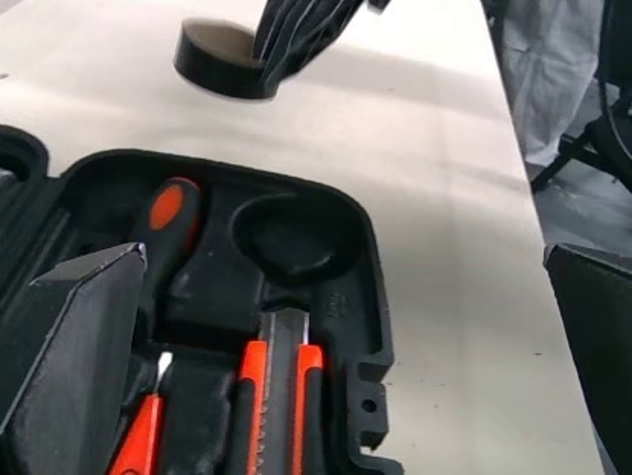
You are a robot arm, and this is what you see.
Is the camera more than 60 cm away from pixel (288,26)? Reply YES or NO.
NO
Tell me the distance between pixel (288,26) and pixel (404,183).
around 11.8 cm
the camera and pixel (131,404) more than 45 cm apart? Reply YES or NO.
NO
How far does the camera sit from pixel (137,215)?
around 25.2 cm
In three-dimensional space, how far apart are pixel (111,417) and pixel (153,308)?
around 13.0 cm
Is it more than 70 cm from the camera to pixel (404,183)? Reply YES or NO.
NO
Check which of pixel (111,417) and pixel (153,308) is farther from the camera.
pixel (153,308)
